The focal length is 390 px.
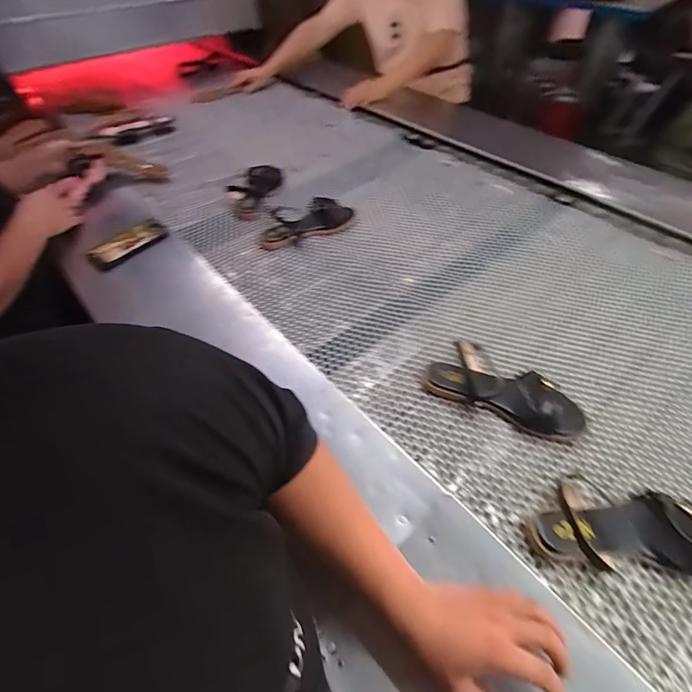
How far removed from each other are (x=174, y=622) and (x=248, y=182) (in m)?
1.027

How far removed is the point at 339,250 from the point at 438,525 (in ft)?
2.038

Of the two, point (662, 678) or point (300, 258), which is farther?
point (300, 258)

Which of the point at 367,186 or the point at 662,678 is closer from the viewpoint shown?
the point at 662,678

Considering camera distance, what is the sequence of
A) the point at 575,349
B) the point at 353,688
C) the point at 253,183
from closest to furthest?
the point at 353,688
the point at 575,349
the point at 253,183

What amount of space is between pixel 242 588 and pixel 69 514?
11.5 centimetres

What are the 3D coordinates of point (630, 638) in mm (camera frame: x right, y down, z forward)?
(315, 324, 433)

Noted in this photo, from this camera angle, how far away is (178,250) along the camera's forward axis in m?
0.900

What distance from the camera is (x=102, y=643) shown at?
0.761 ft

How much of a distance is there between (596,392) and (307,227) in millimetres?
703

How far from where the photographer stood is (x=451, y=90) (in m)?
1.631

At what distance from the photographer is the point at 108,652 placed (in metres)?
0.231

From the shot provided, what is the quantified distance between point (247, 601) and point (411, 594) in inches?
7.70

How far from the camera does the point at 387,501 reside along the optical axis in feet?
1.650

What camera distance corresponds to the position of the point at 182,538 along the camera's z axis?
25.1 cm

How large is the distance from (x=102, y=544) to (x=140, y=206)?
1.155m

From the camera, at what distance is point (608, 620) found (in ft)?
1.452

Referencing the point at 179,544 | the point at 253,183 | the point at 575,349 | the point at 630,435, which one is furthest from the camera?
the point at 253,183

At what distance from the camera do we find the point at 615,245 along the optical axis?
0.897m

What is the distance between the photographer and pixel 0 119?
63.07 inches

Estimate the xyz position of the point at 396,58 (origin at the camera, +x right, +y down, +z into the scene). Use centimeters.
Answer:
(19.6, -110.6, 150.3)

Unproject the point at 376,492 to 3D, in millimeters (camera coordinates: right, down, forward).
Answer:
(40, 191, 510)

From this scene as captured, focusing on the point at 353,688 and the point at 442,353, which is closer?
the point at 353,688
